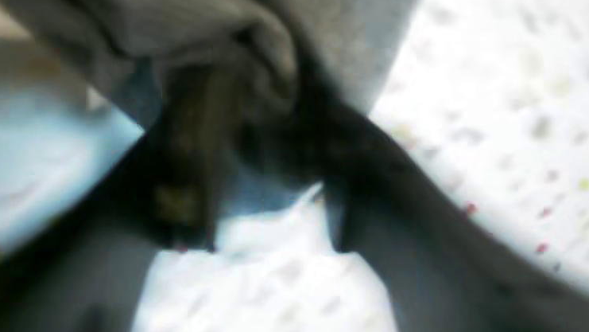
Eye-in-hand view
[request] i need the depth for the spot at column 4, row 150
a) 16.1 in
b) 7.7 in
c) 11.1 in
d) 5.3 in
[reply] d) 5.3 in
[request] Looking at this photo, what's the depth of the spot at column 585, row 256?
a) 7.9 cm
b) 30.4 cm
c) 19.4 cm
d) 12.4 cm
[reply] b) 30.4 cm
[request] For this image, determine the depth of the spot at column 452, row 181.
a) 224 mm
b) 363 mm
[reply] a) 224 mm
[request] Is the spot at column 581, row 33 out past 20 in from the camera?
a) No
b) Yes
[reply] a) No
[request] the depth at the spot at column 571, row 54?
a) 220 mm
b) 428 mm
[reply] a) 220 mm
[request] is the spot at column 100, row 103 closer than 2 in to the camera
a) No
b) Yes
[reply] a) No
